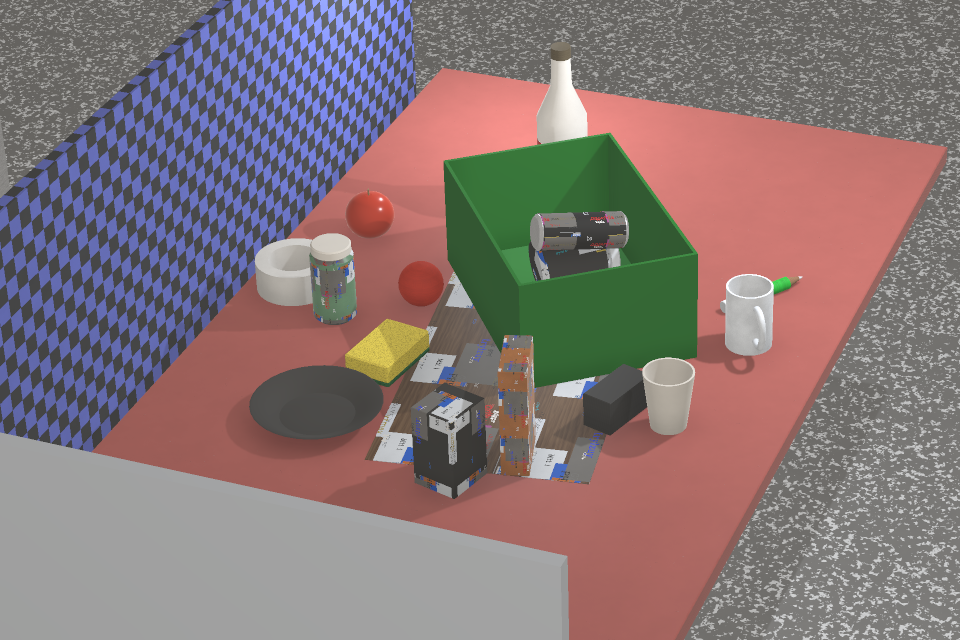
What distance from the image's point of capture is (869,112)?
242.14 inches

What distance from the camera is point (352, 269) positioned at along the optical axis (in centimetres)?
401.7

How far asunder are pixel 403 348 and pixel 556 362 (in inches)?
8.66

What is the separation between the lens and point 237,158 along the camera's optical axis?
419.0 cm

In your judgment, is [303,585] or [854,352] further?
[854,352]

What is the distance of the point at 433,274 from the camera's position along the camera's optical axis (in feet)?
13.29

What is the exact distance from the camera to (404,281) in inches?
159.55

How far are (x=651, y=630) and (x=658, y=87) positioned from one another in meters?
3.01

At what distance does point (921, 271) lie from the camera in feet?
18.26

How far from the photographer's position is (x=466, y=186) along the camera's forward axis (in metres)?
4.14

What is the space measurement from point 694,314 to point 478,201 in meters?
0.43

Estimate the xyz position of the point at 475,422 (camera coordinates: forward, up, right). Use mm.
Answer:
(3653, -134, -6)

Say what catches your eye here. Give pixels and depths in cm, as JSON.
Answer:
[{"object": "ball", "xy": [420, 283], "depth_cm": 404.2}, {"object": "block", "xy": [614, 400], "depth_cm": 376.3}]

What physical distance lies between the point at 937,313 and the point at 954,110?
860 millimetres

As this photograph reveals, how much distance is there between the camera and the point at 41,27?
6654mm

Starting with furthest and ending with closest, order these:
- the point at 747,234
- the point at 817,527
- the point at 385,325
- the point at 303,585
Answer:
the point at 817,527 → the point at 747,234 → the point at 385,325 → the point at 303,585

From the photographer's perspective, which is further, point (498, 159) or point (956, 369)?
point (956, 369)

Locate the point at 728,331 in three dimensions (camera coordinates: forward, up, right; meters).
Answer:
(3.946, -0.016, 0.352)
